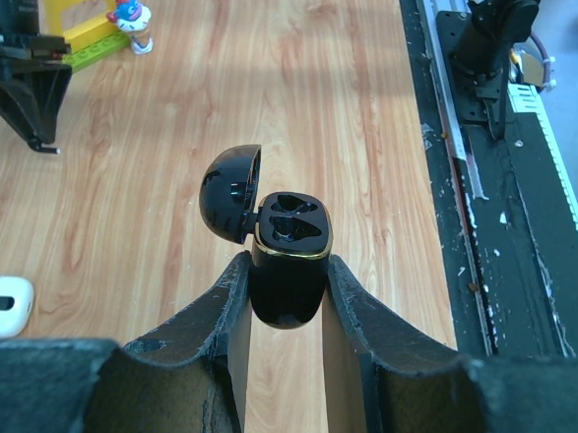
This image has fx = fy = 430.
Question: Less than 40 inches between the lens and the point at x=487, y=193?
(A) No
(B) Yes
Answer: (B)

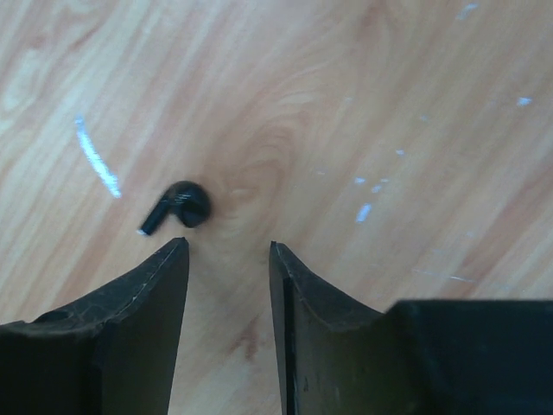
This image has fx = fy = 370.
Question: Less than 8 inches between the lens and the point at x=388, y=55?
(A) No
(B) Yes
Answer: (B)

